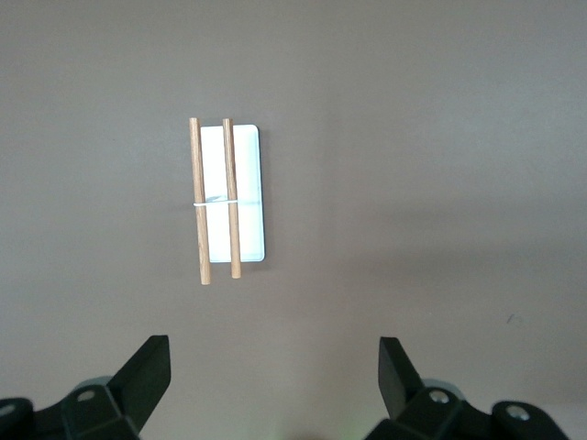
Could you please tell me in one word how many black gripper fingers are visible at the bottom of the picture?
Two

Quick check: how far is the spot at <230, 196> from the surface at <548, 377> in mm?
674 mm

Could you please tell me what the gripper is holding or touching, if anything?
The gripper is not holding or touching anything.

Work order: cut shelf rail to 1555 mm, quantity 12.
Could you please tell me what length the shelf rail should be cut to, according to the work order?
The shelf rail should be cut to 1555 mm.

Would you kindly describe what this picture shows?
A white rectangular item with rounded corners and light wooden sticks across it sits on a plain grey surface, with black gripper fingers at the bottom edge.

